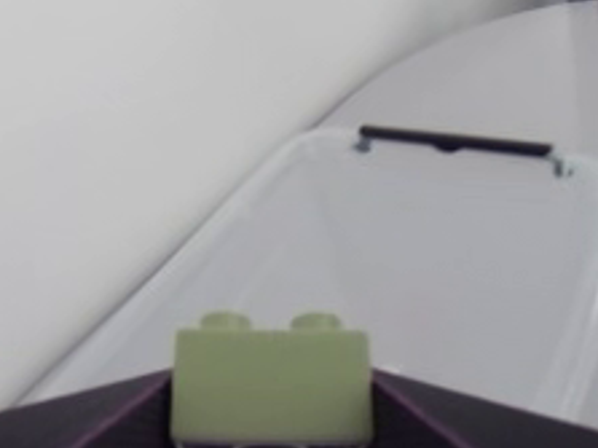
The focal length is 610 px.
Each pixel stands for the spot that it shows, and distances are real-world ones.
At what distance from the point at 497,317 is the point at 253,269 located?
16.3 cm

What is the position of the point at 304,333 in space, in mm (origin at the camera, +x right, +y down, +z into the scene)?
(1, 17, 95)

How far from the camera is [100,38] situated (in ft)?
1.599

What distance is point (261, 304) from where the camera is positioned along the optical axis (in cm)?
32.7

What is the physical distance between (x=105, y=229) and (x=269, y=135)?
231mm

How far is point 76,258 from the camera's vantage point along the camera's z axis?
1.698 ft

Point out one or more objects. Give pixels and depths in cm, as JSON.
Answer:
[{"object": "lime brick", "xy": [277, 379], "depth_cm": 9.1}]

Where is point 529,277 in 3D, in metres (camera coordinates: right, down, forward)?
(0.133, 0.031, 0.332)

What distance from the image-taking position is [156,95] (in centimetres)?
55.1

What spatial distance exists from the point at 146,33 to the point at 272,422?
19.62 inches

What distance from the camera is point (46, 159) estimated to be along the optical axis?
18.68 inches

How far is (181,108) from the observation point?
57.8 centimetres

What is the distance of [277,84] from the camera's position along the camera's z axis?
2.227 ft

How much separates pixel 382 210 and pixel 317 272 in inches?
2.16

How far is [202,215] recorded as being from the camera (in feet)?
2.065

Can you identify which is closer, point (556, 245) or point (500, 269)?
point (556, 245)

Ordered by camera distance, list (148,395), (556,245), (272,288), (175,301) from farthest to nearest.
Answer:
(272,288)
(556,245)
(175,301)
(148,395)

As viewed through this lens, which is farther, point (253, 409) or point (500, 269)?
point (500, 269)
